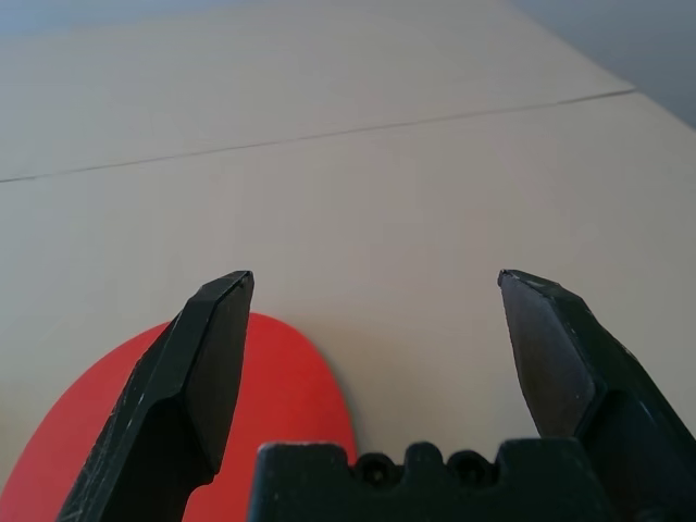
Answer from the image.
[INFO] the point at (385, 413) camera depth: 18 cm
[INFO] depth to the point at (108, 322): 24 cm
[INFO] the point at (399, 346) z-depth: 20 cm
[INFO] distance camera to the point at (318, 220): 28 cm
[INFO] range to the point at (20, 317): 26 cm
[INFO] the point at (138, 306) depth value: 25 cm
